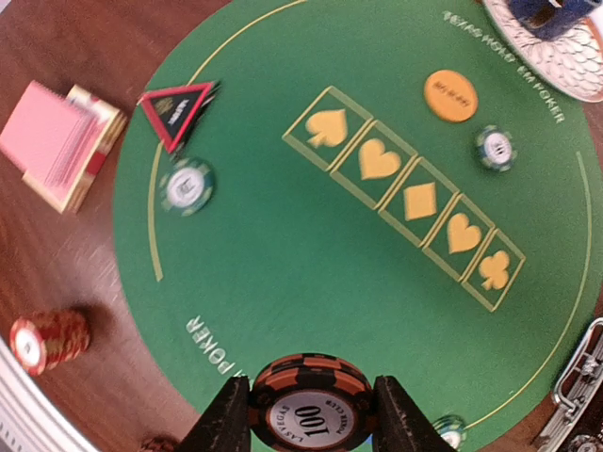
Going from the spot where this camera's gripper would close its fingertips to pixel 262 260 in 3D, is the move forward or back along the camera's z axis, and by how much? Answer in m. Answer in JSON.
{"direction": "forward", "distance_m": 0.133}

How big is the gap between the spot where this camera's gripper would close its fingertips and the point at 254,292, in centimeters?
13.7

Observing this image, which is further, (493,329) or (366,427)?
(493,329)

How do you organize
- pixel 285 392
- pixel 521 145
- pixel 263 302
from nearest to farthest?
pixel 285 392
pixel 263 302
pixel 521 145

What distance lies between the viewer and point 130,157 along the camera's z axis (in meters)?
0.226

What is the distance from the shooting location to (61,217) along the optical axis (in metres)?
0.221

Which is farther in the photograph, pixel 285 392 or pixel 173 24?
pixel 173 24

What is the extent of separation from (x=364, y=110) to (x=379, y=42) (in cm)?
7.2

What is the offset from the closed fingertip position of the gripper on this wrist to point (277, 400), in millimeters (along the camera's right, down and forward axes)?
(-10, -3, -9)

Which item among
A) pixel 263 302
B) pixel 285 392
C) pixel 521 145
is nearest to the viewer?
pixel 285 392

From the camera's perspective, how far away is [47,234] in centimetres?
21.9

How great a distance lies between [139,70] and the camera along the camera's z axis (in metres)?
0.234

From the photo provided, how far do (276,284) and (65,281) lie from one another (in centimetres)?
18.5

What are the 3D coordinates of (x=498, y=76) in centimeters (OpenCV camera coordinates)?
(18.7, -14.3, 24.8)

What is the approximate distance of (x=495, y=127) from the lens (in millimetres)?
233

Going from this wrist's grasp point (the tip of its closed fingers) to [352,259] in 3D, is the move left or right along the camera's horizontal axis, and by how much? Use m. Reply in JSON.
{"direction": "right", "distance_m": 0.032}

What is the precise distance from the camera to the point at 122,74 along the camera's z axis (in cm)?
23.3

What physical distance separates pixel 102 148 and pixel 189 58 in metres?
0.104

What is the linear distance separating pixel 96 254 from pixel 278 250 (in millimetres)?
151

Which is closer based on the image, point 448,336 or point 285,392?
point 285,392

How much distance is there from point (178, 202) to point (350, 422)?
187 mm

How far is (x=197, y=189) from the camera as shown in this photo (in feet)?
0.720

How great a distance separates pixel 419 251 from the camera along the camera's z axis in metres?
0.231

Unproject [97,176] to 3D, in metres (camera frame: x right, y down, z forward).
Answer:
(-0.173, -0.039, 0.225)

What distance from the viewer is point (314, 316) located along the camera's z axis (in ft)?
0.735

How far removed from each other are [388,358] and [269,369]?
0.166 m

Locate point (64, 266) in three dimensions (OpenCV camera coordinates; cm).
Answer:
(-20.7, 3.7, 21.8)
